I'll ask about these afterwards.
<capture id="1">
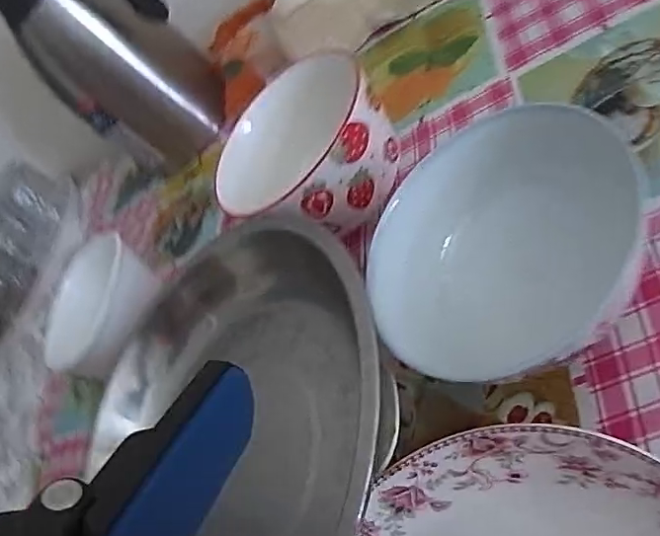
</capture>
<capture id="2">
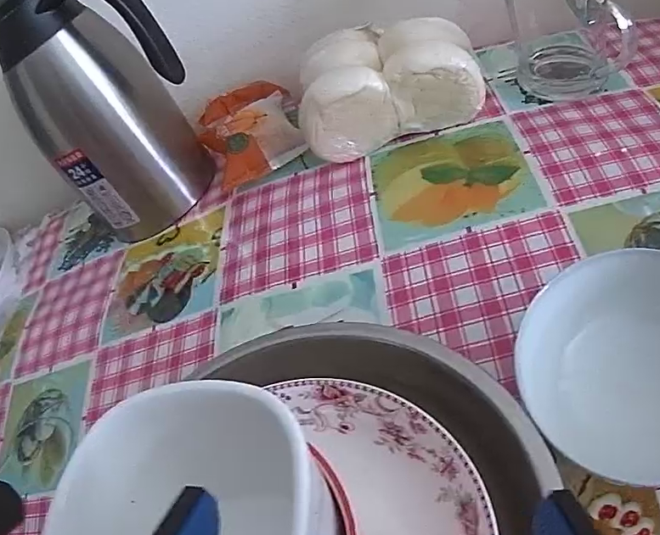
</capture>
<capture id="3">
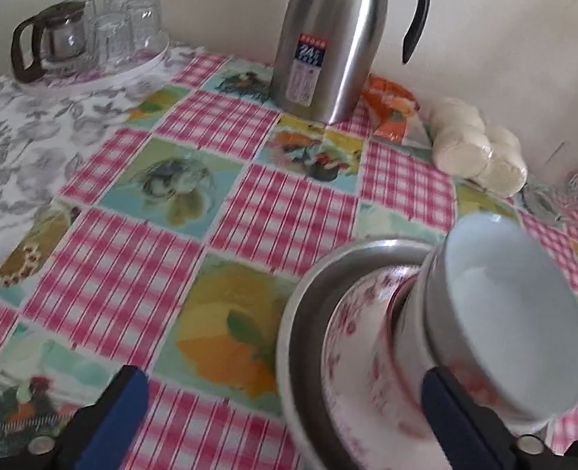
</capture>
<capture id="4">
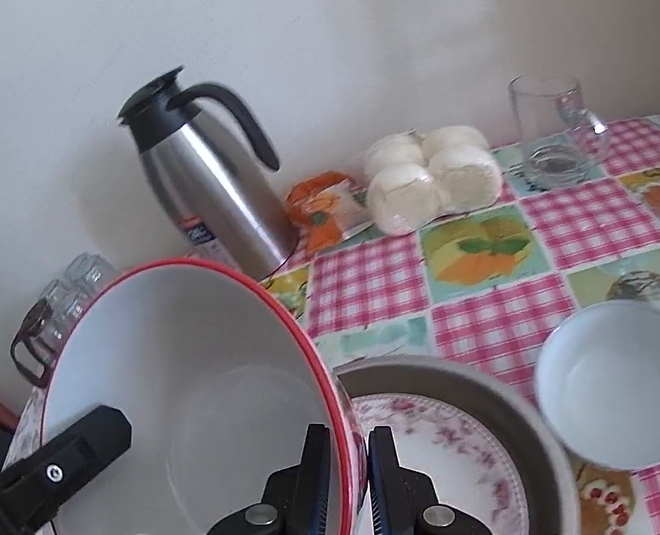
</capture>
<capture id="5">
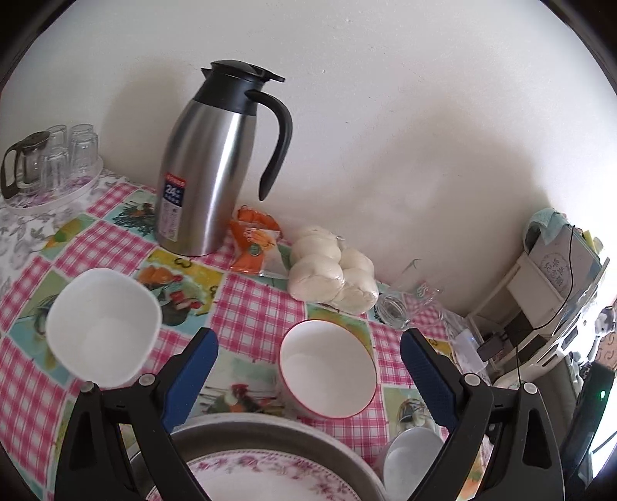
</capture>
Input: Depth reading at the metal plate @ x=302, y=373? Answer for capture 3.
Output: Approx. 20.0 centimeters
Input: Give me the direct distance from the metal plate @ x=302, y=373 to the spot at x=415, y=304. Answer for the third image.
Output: Approx. 7.9 centimeters
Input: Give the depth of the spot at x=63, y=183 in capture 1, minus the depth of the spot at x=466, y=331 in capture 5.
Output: 30.3 centimeters
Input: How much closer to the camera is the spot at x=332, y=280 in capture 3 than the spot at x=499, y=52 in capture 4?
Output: 21.2 centimeters
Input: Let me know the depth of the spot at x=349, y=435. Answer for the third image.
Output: Approx. 19.0 centimeters
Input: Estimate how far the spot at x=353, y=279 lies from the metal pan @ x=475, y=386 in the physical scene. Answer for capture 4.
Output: Approx. 21.7 centimeters
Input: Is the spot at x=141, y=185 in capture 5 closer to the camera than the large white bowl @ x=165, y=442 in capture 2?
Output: No
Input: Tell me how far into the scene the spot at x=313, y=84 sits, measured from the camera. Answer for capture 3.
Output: Approx. 43.3 centimeters
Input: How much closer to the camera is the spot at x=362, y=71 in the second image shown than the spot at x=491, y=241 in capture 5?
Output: 11.7 centimeters
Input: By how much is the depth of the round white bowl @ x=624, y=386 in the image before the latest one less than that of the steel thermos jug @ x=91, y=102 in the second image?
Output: 19.0 centimeters
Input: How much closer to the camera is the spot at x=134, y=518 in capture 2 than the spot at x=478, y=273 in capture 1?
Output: 6.8 centimeters
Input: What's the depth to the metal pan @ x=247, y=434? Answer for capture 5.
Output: Approx. 14.7 centimeters
